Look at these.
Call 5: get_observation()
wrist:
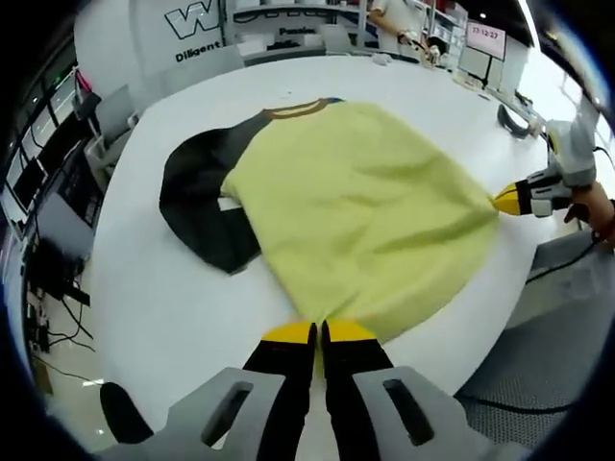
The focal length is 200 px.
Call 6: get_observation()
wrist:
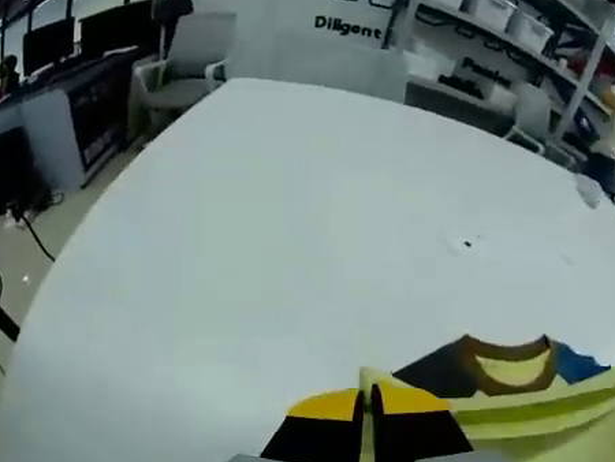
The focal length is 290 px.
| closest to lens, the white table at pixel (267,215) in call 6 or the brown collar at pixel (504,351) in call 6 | brown collar |
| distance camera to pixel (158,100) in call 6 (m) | 1.445 |
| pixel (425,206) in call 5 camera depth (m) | 0.192 |
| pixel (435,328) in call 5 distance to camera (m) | 0.142 |
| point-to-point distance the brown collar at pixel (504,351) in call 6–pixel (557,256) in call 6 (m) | 0.274 |
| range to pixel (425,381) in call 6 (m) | 0.189 |
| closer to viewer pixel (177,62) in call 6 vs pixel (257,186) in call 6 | pixel (257,186) in call 6 |
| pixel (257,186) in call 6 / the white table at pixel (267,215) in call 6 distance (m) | 0.057 |
